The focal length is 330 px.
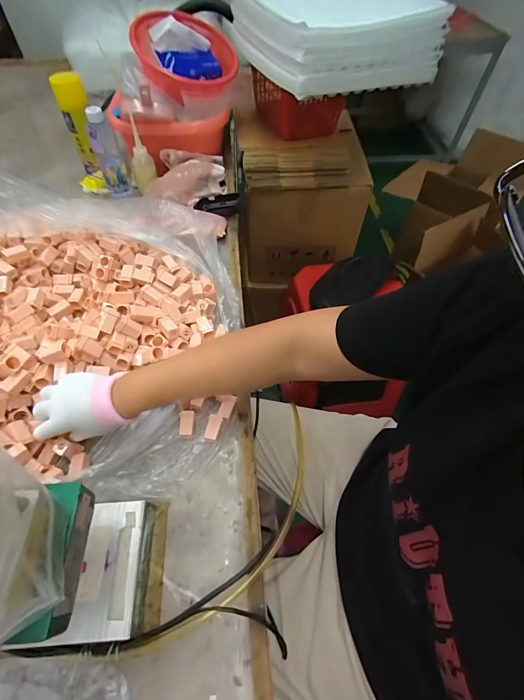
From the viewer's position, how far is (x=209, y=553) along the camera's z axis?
1.311 feet

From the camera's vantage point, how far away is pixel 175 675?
0.337 meters

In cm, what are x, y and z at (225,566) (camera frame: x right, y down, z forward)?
(-4.4, 25.4, 39.3)

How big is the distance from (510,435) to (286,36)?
26.64 inches

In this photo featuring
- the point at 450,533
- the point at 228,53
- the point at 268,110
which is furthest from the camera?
the point at 268,110

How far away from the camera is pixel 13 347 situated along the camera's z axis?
1.521 ft

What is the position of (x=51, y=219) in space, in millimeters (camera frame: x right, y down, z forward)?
(-365, -225, 558)

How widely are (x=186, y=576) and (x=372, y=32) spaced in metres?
0.877

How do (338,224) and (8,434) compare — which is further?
(338,224)

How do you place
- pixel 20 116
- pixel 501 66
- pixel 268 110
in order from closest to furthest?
pixel 268 110 → pixel 20 116 → pixel 501 66

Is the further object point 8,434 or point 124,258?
point 124,258

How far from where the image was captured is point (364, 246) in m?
1.867

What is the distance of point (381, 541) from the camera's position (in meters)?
0.346

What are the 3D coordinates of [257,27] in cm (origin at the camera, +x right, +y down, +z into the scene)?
(-1.0, -63.4, 64.1)

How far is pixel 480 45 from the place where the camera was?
1.445m

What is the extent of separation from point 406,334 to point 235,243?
44.1cm

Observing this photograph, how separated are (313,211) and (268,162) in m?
0.176

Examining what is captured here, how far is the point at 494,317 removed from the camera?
0.227 meters

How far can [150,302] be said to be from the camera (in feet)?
1.827

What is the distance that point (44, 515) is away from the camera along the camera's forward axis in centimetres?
23.2

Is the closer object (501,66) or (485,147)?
(485,147)

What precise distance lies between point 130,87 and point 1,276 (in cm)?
47.8

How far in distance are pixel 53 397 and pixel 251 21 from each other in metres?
0.800
